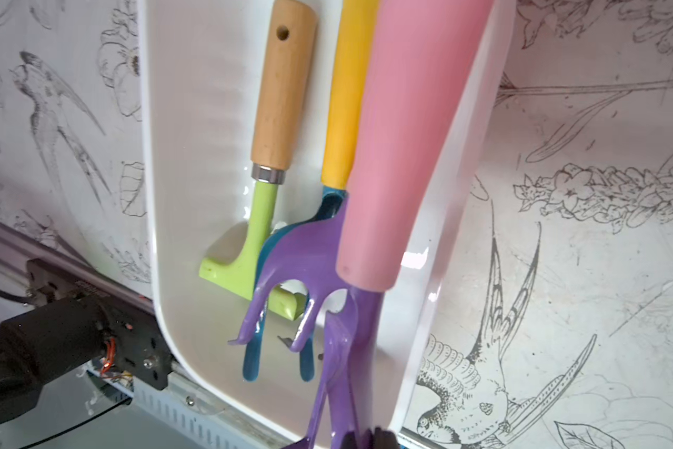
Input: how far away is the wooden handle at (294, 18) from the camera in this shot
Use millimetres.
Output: 180 millimetres.
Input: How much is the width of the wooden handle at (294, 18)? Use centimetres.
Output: 2.3 centimetres.
